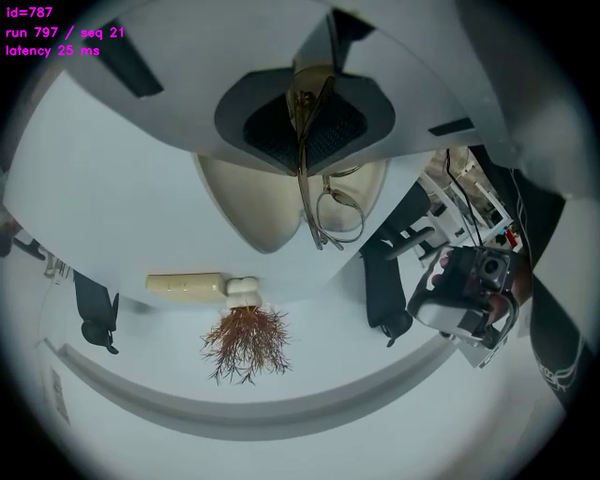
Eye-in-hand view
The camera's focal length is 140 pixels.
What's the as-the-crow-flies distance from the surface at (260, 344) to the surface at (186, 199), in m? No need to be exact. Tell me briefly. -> Around 0.35 meters.
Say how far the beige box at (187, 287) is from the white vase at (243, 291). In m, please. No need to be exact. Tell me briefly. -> About 0.15 meters, straight-line.
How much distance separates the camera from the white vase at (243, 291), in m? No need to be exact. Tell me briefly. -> 0.36 meters, roughly.
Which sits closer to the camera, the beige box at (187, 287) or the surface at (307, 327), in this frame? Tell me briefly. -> The beige box at (187, 287) is closest.
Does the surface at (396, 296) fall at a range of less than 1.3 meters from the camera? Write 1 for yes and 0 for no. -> 1
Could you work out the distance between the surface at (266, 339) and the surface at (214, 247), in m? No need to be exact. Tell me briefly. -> My estimate is 0.27 meters.
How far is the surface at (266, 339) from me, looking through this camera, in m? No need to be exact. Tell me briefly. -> About 0.32 meters.
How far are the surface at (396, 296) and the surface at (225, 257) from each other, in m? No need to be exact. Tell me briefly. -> Approximately 1.01 meters.
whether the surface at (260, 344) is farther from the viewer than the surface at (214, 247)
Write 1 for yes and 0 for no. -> 1
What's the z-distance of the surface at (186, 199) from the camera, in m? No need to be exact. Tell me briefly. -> Depth: 0.14 meters.
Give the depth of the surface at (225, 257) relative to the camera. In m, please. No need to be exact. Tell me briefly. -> That's 0.28 meters.
